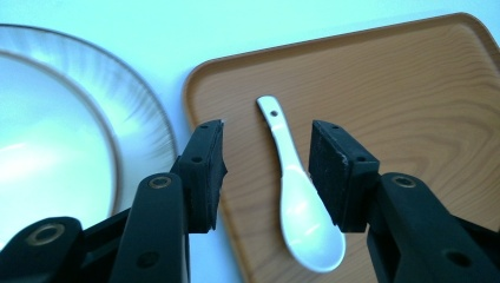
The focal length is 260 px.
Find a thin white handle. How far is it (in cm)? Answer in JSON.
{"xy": [268, 103], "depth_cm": 20.7}
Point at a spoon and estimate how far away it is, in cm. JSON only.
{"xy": [315, 239], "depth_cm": 18.9}
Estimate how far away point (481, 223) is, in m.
0.24
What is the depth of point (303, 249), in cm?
18.5
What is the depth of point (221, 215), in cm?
18.0
